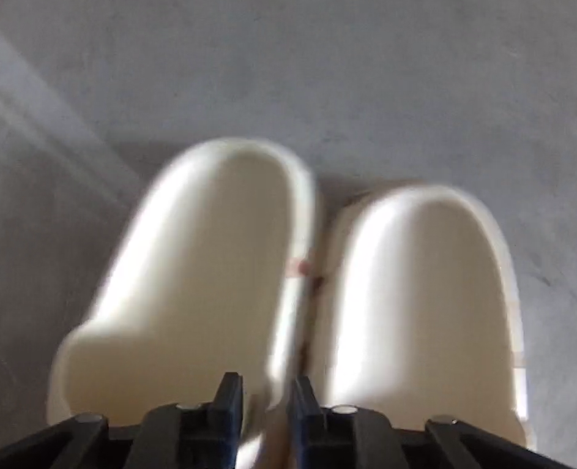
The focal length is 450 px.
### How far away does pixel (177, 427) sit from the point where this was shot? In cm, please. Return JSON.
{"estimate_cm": 8.3}

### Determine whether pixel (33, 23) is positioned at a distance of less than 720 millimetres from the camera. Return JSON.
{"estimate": true}

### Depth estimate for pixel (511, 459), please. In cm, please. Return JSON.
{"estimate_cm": 6.8}

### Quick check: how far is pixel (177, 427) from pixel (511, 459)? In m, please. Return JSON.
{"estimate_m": 0.065}

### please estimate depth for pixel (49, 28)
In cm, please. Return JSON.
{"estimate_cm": 32.2}

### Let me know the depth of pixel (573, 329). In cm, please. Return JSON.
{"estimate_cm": 21.4}

